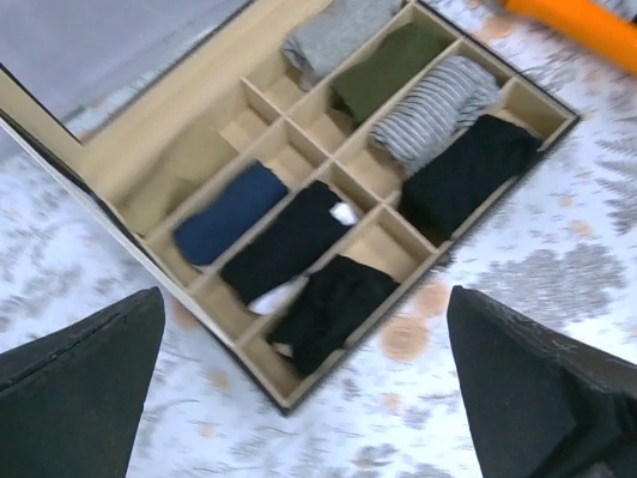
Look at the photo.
Which is farther from the spot the photo was taken from, the spot at pixel (563, 429) or the spot at pixel (61, 298)? the spot at pixel (61, 298)
Guess how far the spot at pixel (522, 356) is from the lens. ~9.6 centimetres
Looking at this photo, what's the depth of the spot at pixel (153, 350)? ~14.2 centimetres
